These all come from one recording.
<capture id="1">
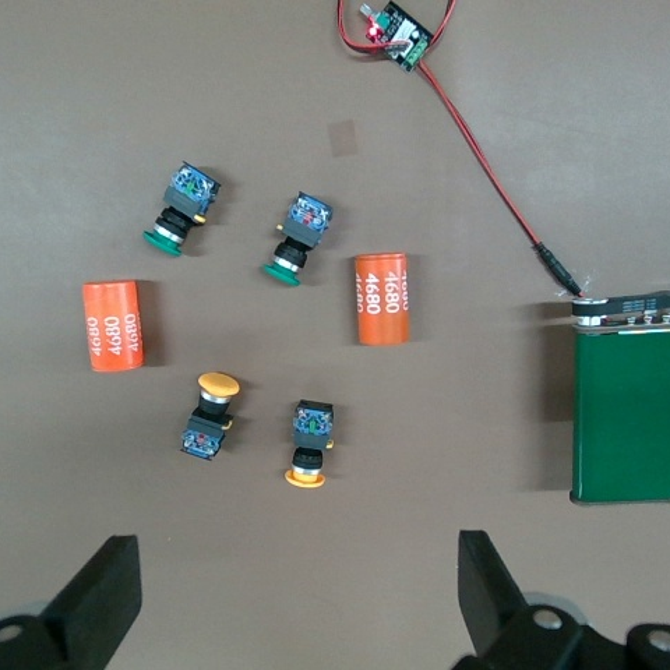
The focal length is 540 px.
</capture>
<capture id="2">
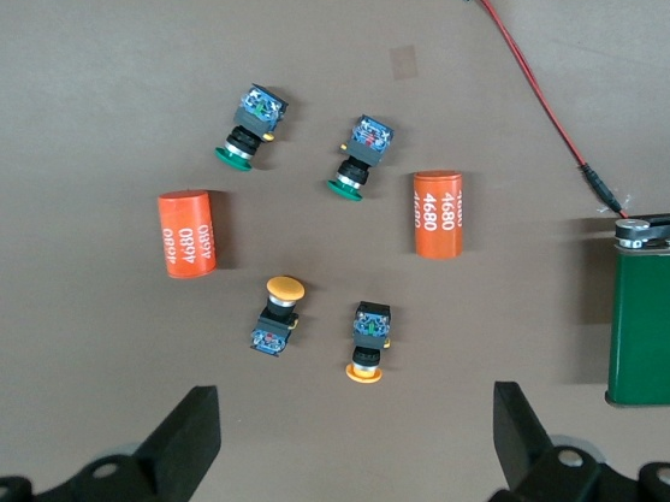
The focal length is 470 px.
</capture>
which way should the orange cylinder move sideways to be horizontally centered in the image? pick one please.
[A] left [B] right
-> [B]
